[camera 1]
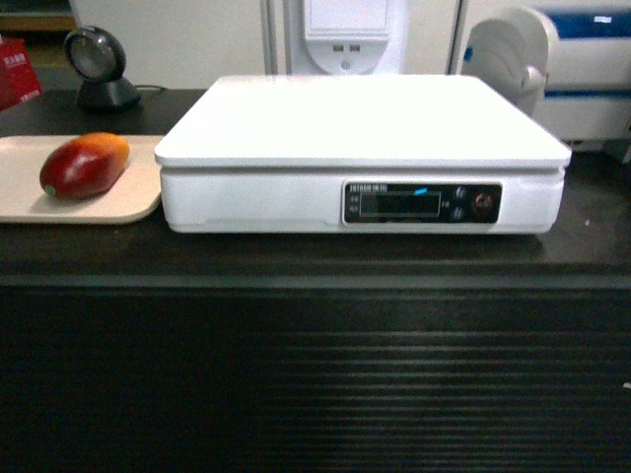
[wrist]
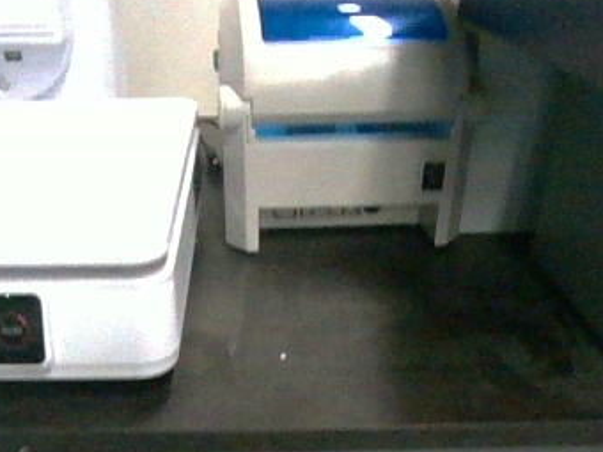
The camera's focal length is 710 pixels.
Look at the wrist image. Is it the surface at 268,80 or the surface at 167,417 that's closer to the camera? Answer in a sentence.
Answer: Of the surface at 268,80 and the surface at 167,417, the shallower in depth is the surface at 167,417.
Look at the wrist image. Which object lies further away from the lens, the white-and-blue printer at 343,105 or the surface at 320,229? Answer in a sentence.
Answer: Measured from the camera, the farther of the white-and-blue printer at 343,105 and the surface at 320,229 is the surface at 320,229.
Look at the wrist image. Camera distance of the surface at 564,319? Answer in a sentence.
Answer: The surface at 564,319 sits 18.0 inches from the camera.
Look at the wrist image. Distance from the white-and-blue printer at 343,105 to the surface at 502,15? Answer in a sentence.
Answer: The estimated distance from the white-and-blue printer at 343,105 to the surface at 502,15 is 4.4 inches.
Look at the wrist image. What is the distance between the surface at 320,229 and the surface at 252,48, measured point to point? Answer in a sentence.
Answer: Taking depth into account, the surface at 320,229 and the surface at 252,48 are 6.2 inches apart.
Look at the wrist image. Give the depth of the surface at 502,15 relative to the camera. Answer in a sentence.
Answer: The distance from the camera to the surface at 502,15 is 17.2 inches.
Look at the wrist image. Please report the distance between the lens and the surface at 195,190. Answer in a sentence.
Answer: The image puts the surface at 195,190 at a depth of 20.0 inches.
